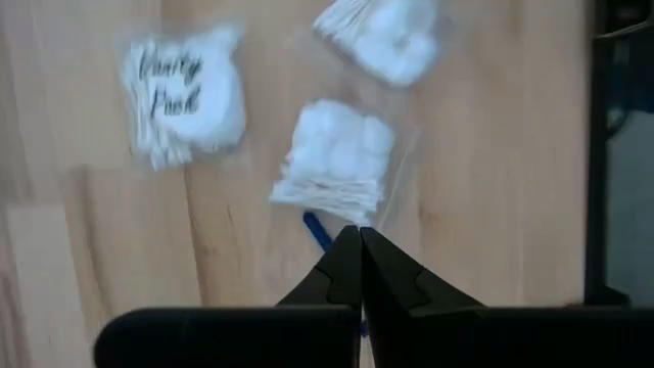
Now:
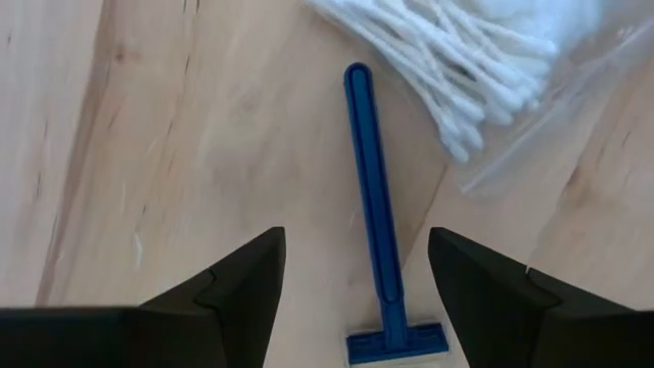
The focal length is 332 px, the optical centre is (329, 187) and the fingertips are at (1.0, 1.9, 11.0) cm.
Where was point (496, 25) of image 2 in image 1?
[349, 180]
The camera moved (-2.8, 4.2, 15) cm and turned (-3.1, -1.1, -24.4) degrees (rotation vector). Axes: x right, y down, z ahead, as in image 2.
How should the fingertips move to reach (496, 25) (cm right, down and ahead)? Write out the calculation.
Match in image 1: (349, 180)
Lens distortion: small
With the camera's turn undone = (349, 180) rotated by (3.1, 1.1, 24.4) degrees = (360, 173)
Parallax in y = 173 - 25 = 148 px
Pixels from centre = 173 - 187 = -14 px
Depth = (focal length · move down - pixels from centre · move ahead) / parallax = (332 · 4.2 - (-14) · 15) / 148 = (1394.4 - (-210)) / 148 = 1604.4 / 148 = 10.8 cm
Right of the camera = (x - centre x) · depth / focal length = (496 - 329) · 10.8 / 332 = 5.4 cm
Down from the camera = (y - centre y) · depth / focal length = (25 - 187) · 10.8 / 332 = -5.3 cm
From the fingertips = (right, down, depth) - fingertips = (5.4, -5.3, 10.8) - (1.0, 1.9, 11.0) = (4.4, -7.2, -0.2) cm
Between the fingers? no
